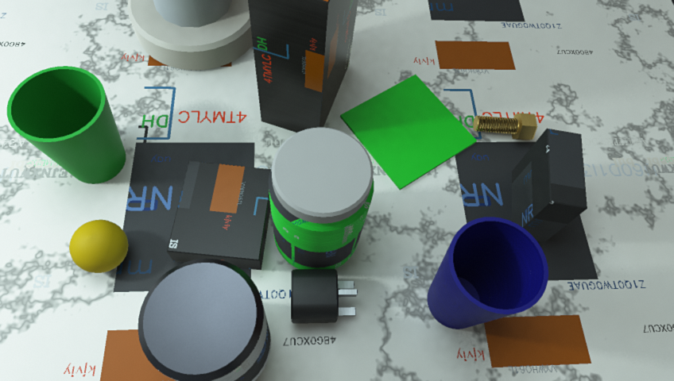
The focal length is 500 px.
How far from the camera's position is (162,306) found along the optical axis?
0.298 meters

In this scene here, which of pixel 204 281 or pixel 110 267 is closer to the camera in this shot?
pixel 204 281

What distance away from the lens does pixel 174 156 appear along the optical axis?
46.7 centimetres

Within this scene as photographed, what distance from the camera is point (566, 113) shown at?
52.2cm

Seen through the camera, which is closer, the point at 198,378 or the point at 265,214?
the point at 198,378

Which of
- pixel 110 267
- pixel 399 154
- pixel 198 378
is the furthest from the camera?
pixel 399 154

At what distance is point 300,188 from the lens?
0.327 meters

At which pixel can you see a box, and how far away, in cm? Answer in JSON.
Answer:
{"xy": [222, 215], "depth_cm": 41.5}

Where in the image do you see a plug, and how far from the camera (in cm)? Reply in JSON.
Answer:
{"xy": [319, 296], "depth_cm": 38.5}

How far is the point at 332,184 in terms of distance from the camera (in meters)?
0.330

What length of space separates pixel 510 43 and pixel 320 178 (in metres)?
0.346

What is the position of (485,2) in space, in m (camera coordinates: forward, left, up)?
(0.586, -0.174, 0.221)

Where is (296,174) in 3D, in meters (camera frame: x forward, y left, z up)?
(0.332, 0.027, 0.011)

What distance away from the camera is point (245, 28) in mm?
500

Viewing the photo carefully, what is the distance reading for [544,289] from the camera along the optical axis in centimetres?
32.7

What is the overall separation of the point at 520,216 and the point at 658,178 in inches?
6.60

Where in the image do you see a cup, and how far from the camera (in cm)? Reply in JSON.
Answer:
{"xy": [64, 113], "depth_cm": 42.9}

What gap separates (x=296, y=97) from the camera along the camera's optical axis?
0.436 m

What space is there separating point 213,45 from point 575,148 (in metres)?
0.342

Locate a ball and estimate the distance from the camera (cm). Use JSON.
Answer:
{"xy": [98, 246], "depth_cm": 38.2}

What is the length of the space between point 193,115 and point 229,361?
0.905 feet
